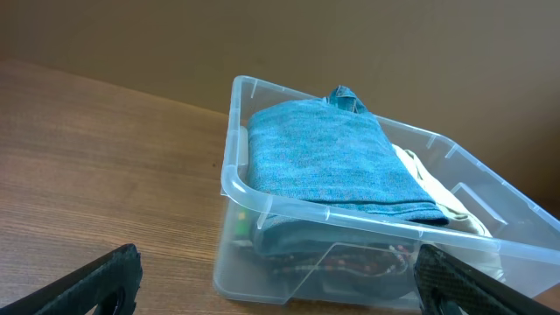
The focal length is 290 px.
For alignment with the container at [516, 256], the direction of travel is right.
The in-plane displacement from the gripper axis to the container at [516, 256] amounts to 20.4 cm to the right and 11.1 cm down.
